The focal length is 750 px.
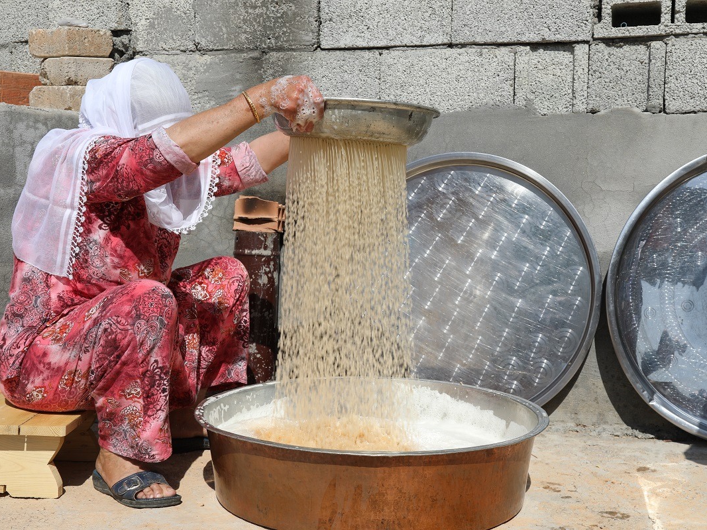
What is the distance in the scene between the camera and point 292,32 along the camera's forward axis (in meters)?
3.62

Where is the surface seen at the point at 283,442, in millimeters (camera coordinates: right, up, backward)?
(-240, -611, -2593)

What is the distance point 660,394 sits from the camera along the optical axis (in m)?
3.16

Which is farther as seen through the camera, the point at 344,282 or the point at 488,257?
the point at 488,257

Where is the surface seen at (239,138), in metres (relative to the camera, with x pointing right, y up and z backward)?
(-0.56, 0.63, -3.73)

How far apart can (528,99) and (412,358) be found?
1285 millimetres

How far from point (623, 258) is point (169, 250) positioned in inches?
75.1

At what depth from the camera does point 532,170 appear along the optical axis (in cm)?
335

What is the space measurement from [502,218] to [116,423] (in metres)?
1.88

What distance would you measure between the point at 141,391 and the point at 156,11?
85.5 inches

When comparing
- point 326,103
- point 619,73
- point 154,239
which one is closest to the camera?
point 326,103

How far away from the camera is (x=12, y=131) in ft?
10.4

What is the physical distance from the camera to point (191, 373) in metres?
2.82

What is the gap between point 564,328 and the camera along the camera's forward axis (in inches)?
129

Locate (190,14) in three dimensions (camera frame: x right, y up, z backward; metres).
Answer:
(-0.80, 1.23, -3.71)

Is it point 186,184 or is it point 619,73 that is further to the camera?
point 619,73

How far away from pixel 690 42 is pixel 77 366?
2.74 metres

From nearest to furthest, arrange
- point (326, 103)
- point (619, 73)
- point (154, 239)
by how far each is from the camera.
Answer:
1. point (326, 103)
2. point (154, 239)
3. point (619, 73)

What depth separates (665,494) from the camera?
2566mm

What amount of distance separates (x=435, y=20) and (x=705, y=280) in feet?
5.41

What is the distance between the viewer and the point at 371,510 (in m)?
2.08

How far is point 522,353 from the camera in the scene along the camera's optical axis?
3318 millimetres

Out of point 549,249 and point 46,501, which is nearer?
point 46,501
